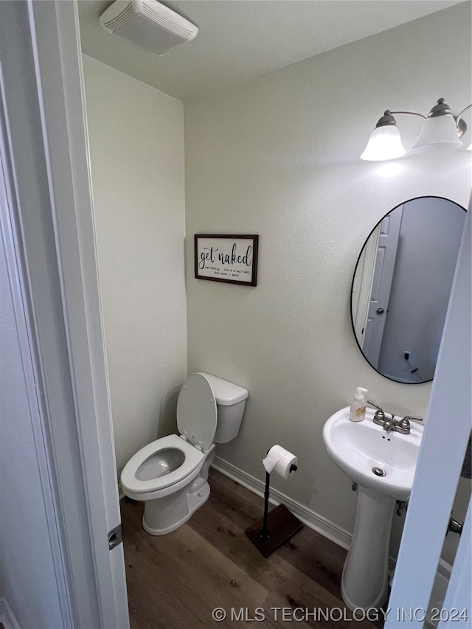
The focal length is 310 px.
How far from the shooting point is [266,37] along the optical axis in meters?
1.30

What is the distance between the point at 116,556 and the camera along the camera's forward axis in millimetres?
786

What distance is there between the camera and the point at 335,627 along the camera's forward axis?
1345 mm

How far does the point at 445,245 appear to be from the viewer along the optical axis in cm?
126

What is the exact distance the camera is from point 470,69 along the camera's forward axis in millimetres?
1116

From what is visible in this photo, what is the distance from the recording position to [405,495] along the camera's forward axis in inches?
43.1

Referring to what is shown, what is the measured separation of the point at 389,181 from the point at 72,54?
1.23 meters

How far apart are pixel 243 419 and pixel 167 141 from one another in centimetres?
181

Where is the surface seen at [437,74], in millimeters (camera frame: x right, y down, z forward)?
(761, -907, 1170)

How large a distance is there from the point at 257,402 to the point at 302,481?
0.52m

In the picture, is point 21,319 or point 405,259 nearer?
point 21,319

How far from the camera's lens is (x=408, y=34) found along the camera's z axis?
3.95 feet

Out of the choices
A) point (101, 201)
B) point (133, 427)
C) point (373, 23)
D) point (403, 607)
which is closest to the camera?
point (403, 607)

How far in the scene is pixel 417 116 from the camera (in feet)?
3.98

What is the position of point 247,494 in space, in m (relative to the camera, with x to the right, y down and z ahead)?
(0.08, 1.19, 2.04)

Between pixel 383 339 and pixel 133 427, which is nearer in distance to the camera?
pixel 383 339

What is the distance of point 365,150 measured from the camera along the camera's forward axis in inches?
48.9

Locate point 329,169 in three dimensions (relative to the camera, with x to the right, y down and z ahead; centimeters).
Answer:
(44, -68, 146)

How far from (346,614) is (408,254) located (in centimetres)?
162

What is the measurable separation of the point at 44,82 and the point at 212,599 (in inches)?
76.6

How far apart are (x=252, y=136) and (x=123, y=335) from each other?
1.34 metres

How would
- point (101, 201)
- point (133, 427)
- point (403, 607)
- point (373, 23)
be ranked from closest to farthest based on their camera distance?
1. point (403, 607)
2. point (373, 23)
3. point (101, 201)
4. point (133, 427)

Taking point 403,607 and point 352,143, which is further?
point 352,143
